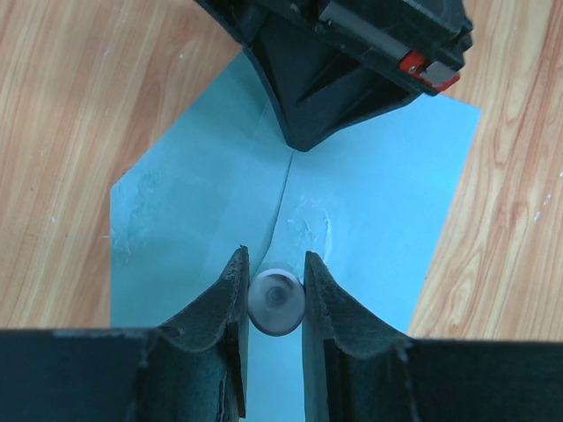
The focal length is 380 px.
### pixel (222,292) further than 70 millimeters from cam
Yes.

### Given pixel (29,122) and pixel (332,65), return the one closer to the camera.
Looks like pixel (332,65).

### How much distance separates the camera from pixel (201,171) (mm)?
It's 203 millimeters away.

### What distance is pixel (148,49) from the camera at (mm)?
The camera is 207 millimeters from pixel (148,49).

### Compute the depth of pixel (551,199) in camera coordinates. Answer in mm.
The camera is 205 millimeters from pixel (551,199).

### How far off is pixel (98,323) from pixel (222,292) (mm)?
About 132 millimeters apart.

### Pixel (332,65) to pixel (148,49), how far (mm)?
Roughly 117 millimeters in a straight line.

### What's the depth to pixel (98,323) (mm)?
I'd say 198 millimeters.

